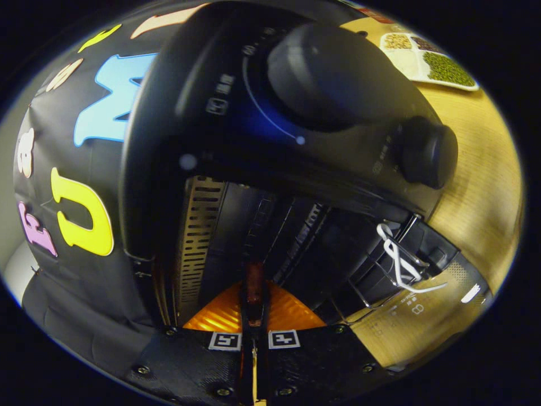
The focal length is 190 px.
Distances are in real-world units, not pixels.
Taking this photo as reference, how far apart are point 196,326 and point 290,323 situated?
4.9cm

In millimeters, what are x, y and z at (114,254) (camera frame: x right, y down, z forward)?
(-441, 168, 352)

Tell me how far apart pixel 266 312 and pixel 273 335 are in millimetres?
23

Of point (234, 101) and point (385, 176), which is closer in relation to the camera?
point (234, 101)

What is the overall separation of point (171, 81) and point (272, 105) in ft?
0.09

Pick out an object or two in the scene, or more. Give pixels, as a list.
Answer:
- open electric oven [227,225]

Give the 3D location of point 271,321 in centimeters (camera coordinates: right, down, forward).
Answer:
(0.3, 7.1, 7.7)

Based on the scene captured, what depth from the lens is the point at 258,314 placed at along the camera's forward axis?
0.09 metres

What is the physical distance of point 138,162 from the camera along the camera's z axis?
39 mm

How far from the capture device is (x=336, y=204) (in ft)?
0.23

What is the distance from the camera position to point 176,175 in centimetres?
4.7

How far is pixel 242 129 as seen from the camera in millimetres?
43

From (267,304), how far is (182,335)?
0.177 ft

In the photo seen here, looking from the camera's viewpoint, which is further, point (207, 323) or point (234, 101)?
point (207, 323)

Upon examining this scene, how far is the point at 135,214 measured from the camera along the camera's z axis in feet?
0.15

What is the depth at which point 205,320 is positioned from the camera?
7.2cm

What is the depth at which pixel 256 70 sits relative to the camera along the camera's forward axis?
3.4 centimetres
